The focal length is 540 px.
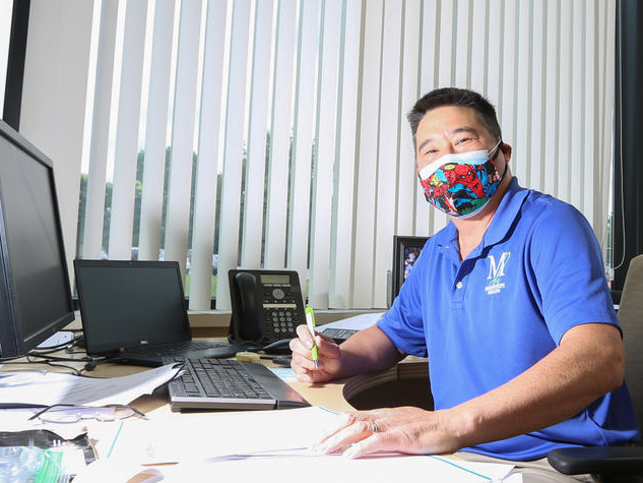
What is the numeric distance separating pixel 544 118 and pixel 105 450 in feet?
8.73

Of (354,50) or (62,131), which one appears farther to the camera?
(354,50)

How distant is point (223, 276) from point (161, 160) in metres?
0.47

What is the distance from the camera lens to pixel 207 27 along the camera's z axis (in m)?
1.95

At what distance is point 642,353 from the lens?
3.94ft

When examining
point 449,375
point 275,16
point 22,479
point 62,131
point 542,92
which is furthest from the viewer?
point 542,92

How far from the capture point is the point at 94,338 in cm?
133

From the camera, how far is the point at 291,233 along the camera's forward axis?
2.10 metres

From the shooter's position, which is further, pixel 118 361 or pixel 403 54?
pixel 403 54

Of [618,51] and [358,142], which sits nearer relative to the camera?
[358,142]

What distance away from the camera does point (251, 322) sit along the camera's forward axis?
171 cm

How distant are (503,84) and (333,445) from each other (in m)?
2.39

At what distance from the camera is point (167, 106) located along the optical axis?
1.86 m

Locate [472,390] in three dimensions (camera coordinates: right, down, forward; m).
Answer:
(0.33, 0.33, 1.18)

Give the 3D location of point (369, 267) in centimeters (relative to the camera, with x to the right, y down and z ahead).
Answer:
(20, 11, 225)

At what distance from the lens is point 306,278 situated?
84.0 inches

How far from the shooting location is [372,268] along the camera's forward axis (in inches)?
89.0

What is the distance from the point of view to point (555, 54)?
275cm

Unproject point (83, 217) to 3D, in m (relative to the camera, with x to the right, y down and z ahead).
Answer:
(-0.78, -0.08, 1.75)

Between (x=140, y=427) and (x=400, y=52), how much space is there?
2.04 meters

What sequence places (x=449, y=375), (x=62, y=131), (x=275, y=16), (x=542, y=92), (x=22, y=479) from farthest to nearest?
(x=542, y=92), (x=275, y=16), (x=62, y=131), (x=449, y=375), (x=22, y=479)

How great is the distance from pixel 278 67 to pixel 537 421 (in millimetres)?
1630

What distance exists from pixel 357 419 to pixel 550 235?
1.98 feet
